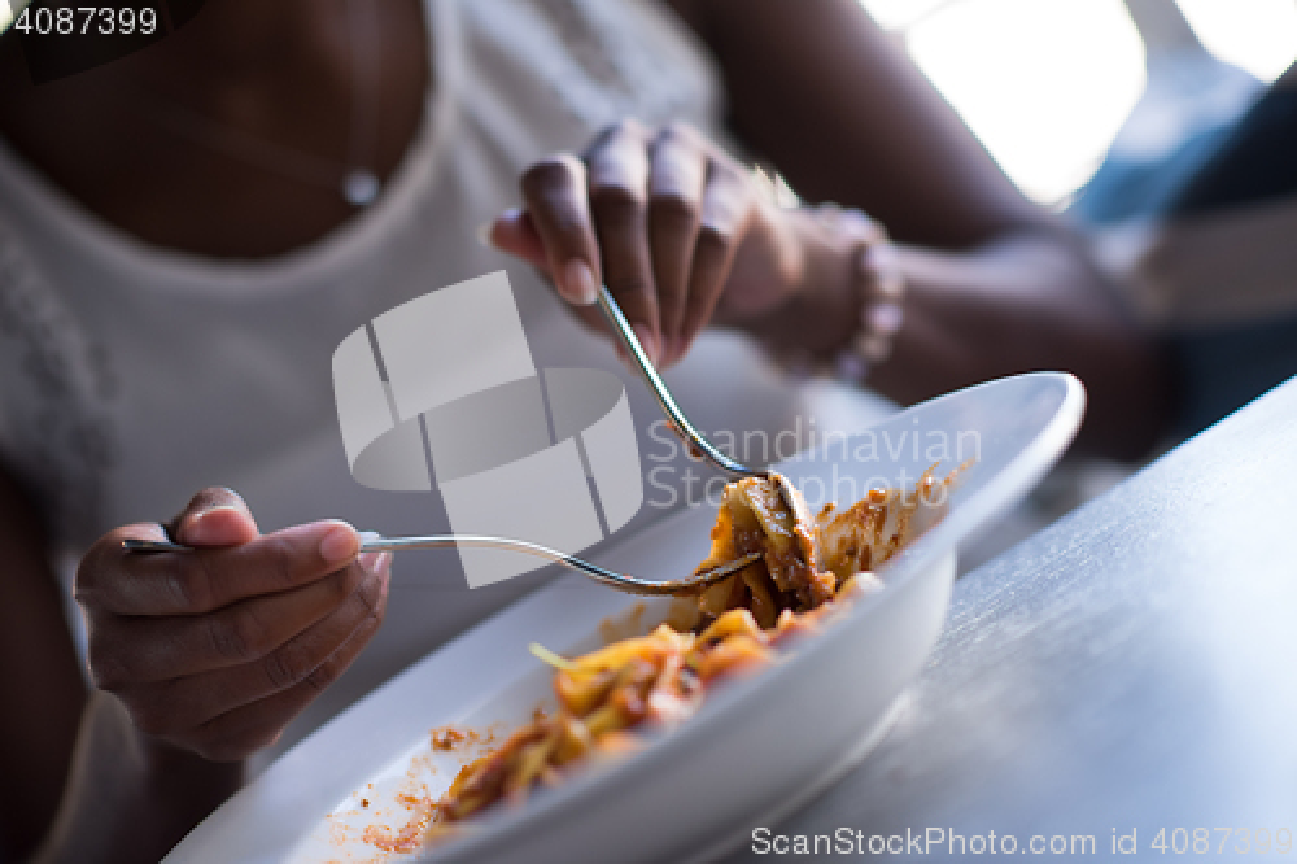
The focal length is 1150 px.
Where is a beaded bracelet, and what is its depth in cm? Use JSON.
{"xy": [870, 297], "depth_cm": 45.7}
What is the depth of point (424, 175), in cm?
50.3
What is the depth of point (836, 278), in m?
0.450
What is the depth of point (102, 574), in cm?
24.8
